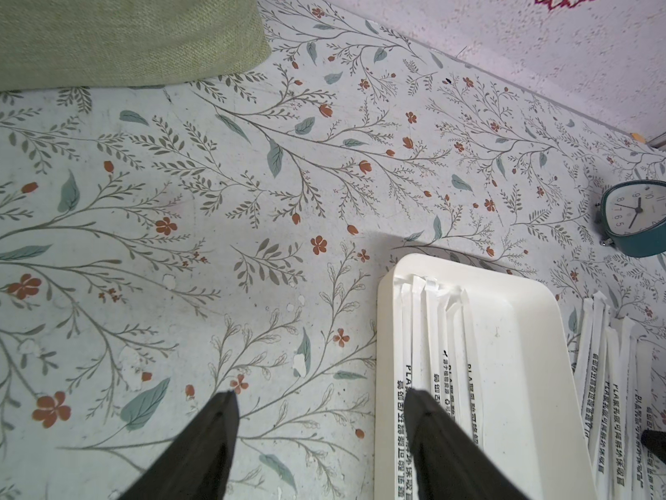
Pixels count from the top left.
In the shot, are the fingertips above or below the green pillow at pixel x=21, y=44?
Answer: In the shot, the fingertips are below the green pillow at pixel x=21, y=44.
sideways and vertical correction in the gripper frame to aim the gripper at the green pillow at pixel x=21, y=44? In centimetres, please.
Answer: Go 18.0 centimetres left and 11.4 centimetres up.
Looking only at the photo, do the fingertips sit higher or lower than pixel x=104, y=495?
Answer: The fingertips are higher in the photo.
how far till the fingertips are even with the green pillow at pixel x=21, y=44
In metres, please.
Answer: Close to 0.132 metres.
